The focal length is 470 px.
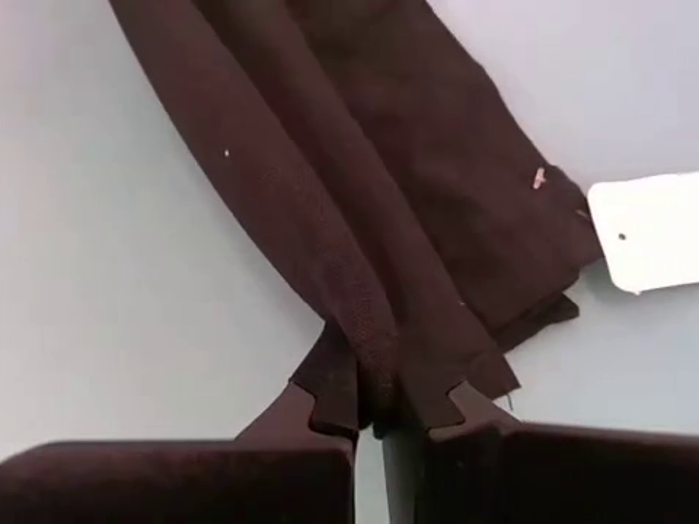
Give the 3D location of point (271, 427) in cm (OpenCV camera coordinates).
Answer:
(-1.0, 2.1, 5.9)

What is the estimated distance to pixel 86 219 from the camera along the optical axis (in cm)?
17.7

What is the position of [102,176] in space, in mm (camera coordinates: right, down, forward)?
(-99, -34, 181)

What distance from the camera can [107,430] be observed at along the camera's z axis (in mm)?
153

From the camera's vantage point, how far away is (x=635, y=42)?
6.40 inches

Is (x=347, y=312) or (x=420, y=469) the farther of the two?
(x=347, y=312)

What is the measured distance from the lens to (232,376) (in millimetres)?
151

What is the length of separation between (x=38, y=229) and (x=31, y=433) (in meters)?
0.078

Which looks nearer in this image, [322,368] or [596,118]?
[322,368]

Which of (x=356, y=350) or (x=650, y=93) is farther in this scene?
(x=650, y=93)

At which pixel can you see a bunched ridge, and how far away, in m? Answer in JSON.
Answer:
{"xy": [366, 357], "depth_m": 0.087}

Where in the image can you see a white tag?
(674, 232)

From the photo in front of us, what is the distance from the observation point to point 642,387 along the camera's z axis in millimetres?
138

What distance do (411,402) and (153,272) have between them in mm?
129

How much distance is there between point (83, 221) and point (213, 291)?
0.065 meters

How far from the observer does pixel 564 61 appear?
0.164 metres

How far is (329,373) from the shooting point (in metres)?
0.077

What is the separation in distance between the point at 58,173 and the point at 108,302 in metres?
0.063

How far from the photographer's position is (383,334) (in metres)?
0.095
